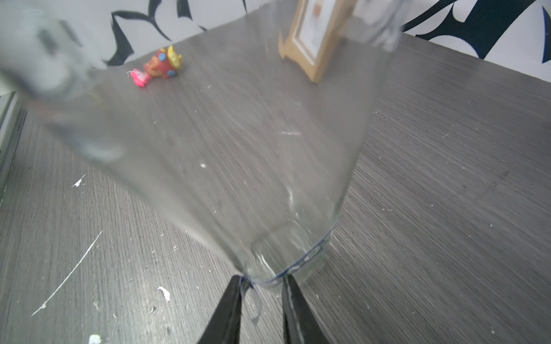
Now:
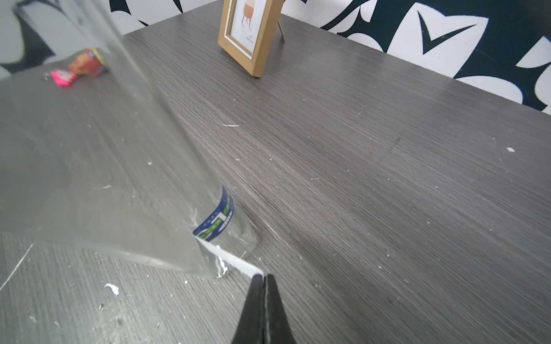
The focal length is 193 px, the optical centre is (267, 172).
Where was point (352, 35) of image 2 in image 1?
[437, 38]
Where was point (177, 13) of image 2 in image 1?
[238, 16]
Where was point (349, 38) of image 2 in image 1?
[433, 41]
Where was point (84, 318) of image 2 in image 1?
[138, 318]
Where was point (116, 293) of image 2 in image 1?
[167, 299]
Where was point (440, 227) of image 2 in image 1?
out of view
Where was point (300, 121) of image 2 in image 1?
[369, 137]
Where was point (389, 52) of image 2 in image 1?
[488, 59]
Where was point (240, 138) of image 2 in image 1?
[298, 149]
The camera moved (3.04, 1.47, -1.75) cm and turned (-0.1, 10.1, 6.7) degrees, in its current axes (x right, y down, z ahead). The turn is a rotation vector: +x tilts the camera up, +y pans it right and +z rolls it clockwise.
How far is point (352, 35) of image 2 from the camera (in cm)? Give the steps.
In image 1: (437, 38)
Lens distortion: small, but non-square pixels can throw off triangulation
Estimated depth ~ 41.5 cm
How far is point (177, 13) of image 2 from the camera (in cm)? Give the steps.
In image 1: (238, 16)
Lens distortion: small, but non-square pixels can throw off triangulation
Estimated depth ~ 55.1 cm
